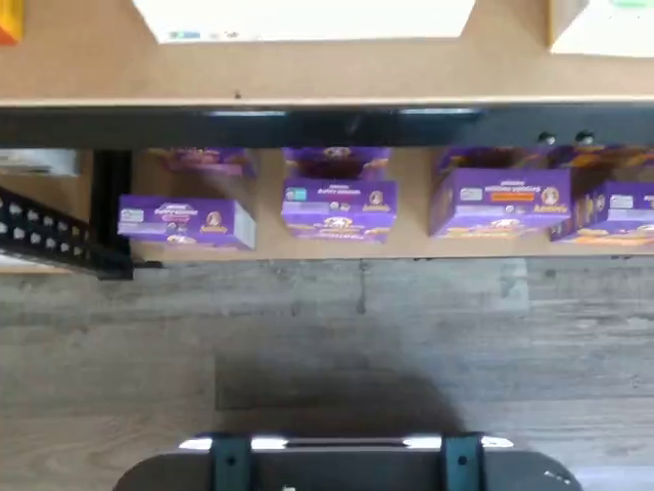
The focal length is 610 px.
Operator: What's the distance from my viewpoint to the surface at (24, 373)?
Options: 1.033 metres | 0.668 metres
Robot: 1.033 metres
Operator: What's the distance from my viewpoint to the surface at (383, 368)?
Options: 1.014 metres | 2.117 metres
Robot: 1.014 metres
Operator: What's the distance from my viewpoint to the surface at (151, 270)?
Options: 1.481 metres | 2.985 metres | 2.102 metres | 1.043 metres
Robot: 1.043 metres
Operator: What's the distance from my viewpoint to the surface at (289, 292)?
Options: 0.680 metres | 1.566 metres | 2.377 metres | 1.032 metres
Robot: 1.032 metres
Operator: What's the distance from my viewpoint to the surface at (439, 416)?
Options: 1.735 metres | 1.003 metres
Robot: 1.003 metres
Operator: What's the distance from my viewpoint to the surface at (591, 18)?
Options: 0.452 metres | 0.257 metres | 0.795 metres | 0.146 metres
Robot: 0.257 metres
